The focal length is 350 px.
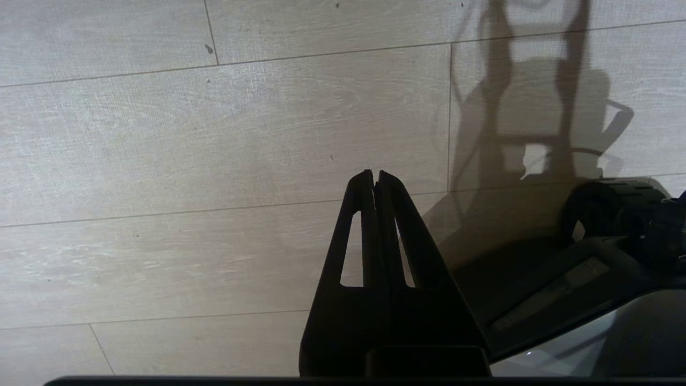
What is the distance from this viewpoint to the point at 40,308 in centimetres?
59.5

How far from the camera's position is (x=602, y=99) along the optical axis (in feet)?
1.439

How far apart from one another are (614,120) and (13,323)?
1005 mm

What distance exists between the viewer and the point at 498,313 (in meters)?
0.344

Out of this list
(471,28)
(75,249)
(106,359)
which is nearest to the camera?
(471,28)

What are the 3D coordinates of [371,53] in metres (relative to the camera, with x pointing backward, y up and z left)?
(-0.421, 0.171, -0.032)

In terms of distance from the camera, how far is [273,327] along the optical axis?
597mm

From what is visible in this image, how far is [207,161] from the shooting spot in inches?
18.82

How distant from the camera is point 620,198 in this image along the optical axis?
1.218 ft

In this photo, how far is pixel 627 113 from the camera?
445 mm

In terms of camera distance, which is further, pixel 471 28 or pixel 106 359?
pixel 106 359

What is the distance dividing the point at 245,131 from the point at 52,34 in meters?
0.250

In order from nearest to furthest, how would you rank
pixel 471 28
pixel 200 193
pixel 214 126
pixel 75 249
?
pixel 471 28, pixel 214 126, pixel 200 193, pixel 75 249

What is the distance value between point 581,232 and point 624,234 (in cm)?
11.9

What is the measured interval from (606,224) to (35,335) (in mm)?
905

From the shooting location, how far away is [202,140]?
1.530 ft

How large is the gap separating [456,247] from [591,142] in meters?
0.228

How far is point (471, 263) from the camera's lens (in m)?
0.537

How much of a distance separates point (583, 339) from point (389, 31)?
365mm

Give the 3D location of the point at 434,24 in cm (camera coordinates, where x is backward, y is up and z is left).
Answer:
(-40.7, 19.9, -10.5)

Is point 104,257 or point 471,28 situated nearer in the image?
point 471,28

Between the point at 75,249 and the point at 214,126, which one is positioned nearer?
the point at 214,126

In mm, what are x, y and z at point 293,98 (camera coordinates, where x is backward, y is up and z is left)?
(-444, 122, 65)
